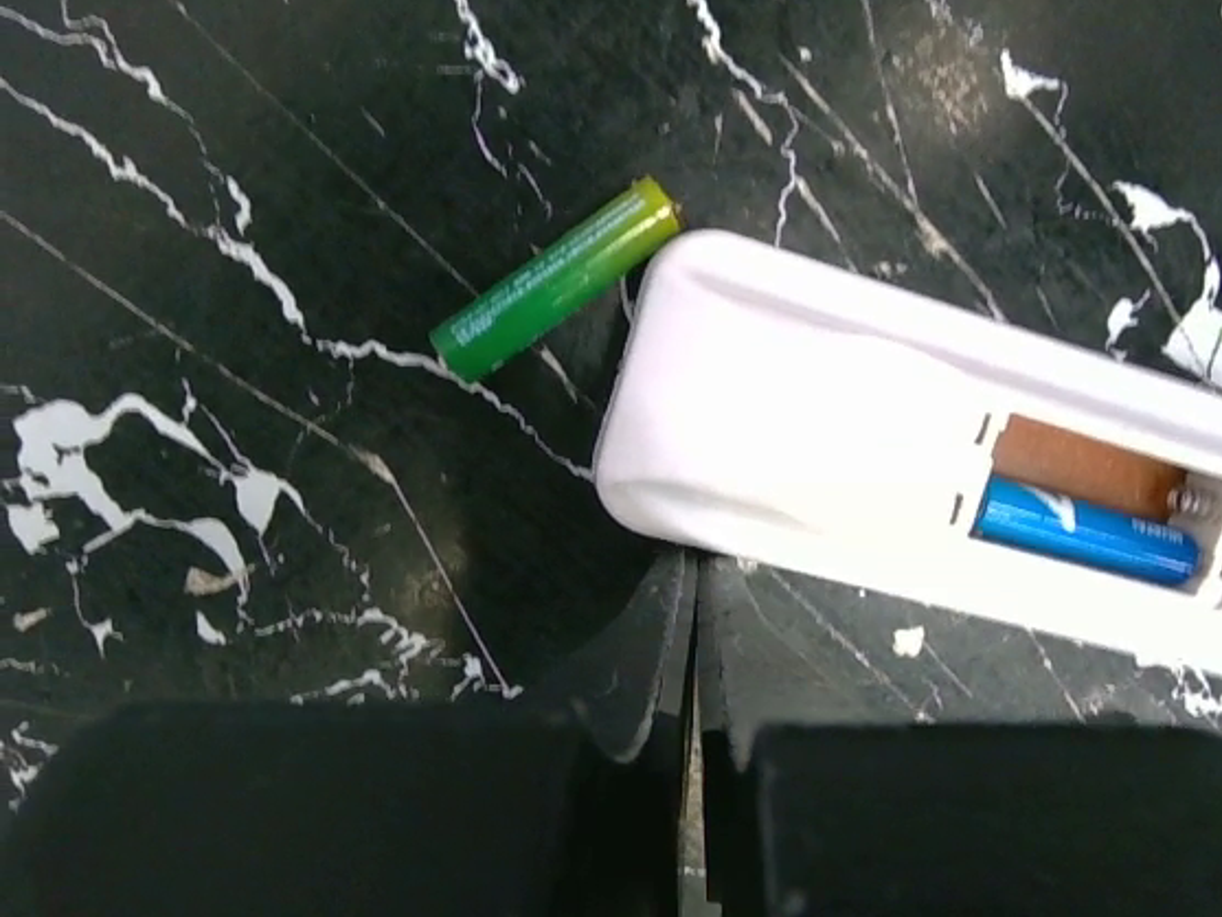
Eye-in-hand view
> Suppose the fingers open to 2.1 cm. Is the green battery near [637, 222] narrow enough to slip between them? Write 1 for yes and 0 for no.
1
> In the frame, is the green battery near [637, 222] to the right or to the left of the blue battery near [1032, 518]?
left
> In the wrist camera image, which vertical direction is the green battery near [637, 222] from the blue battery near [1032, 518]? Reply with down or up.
up
